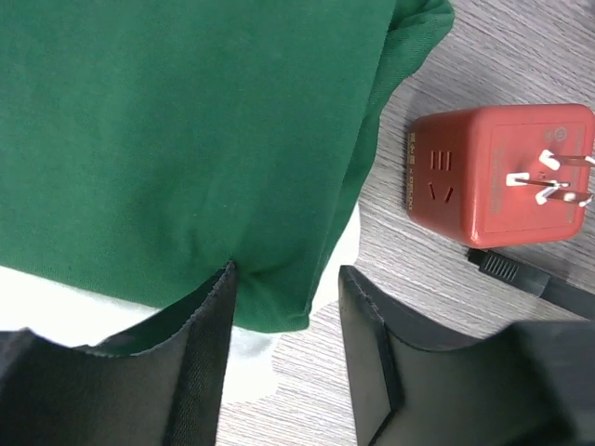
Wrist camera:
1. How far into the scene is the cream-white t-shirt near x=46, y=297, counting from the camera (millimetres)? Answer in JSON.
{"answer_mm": 150}
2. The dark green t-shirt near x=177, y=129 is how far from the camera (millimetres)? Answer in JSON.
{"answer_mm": 131}
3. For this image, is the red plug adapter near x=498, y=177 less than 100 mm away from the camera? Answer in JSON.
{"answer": false}
